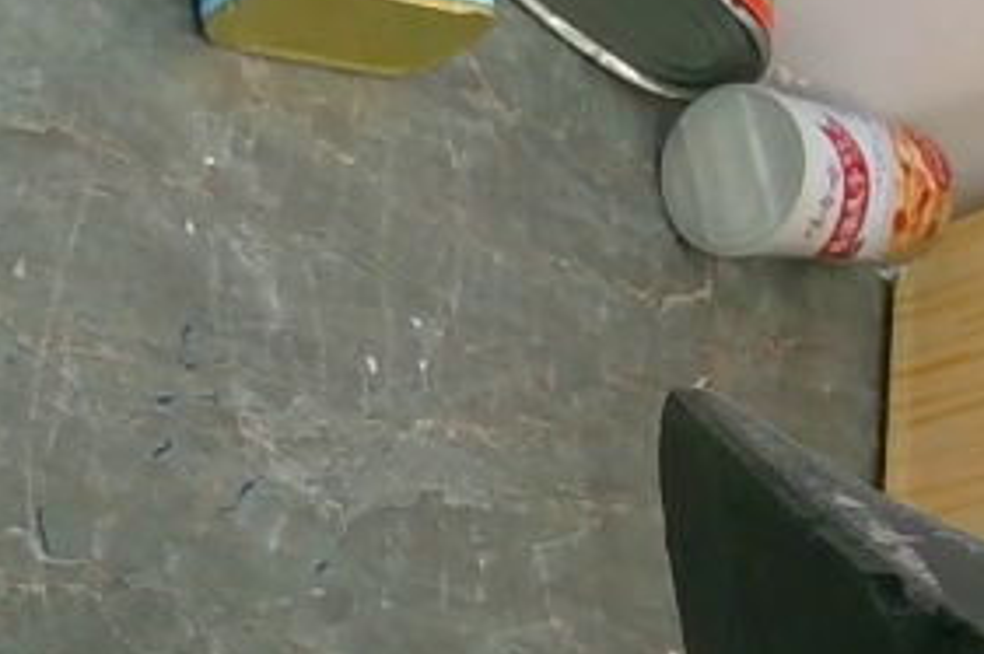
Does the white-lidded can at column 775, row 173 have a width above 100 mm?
No
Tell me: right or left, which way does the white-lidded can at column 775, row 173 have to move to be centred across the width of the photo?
Left
